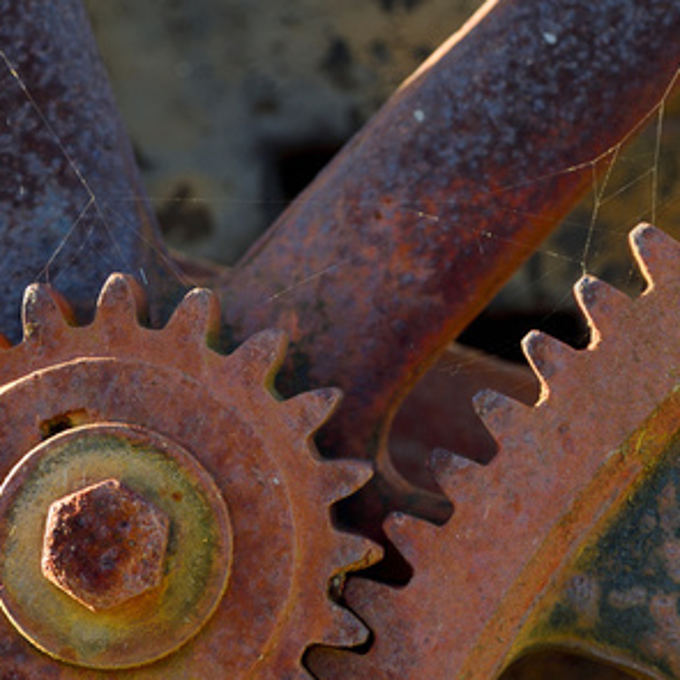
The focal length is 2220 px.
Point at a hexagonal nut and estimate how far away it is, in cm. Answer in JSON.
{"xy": [104, 545], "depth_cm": 49.2}
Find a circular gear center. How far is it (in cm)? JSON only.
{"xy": [109, 547], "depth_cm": 49.2}
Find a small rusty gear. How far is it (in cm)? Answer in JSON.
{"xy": [111, 542], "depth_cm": 49.2}
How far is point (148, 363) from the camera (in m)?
0.52
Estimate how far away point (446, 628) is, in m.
0.52
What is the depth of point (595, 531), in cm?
53.8
